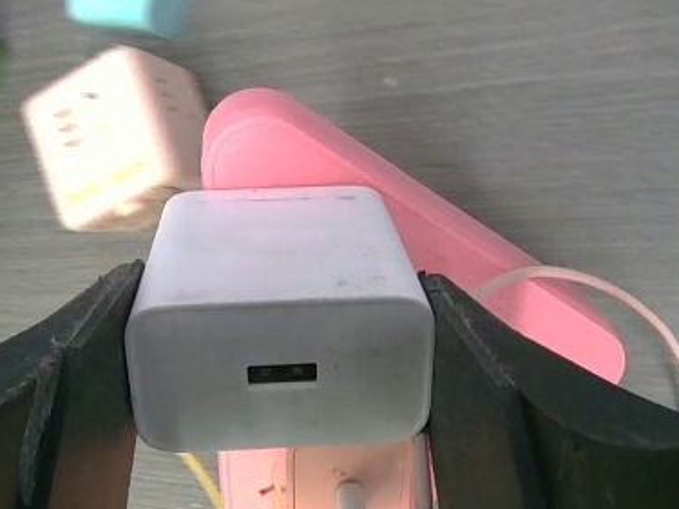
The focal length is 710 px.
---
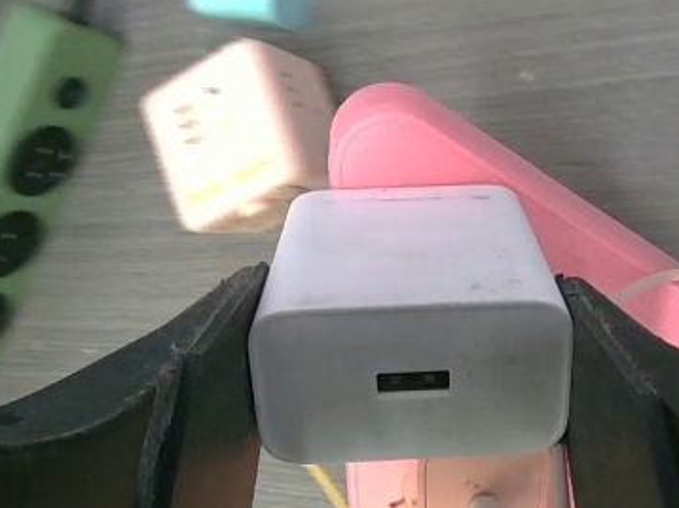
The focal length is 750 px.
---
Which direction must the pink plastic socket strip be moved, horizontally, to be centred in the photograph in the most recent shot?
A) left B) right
A
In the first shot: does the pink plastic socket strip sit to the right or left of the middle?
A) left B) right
B
